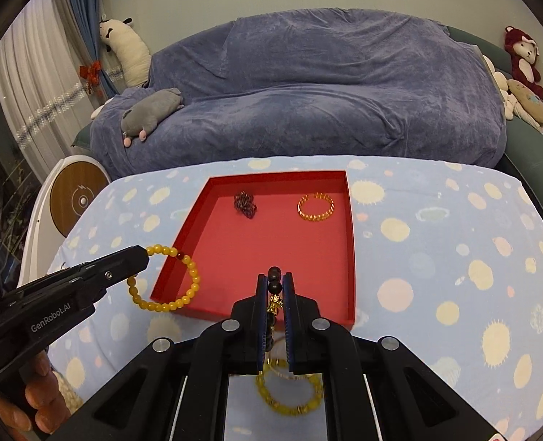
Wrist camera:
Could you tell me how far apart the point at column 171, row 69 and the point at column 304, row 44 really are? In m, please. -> 0.926 m
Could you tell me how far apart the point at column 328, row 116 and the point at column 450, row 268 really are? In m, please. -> 0.710 m
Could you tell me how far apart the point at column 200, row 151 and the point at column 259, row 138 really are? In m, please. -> 0.276 m
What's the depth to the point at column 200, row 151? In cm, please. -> 93.0 cm
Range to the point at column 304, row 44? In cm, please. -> 92.1 cm
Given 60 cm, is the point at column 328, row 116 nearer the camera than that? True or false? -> false
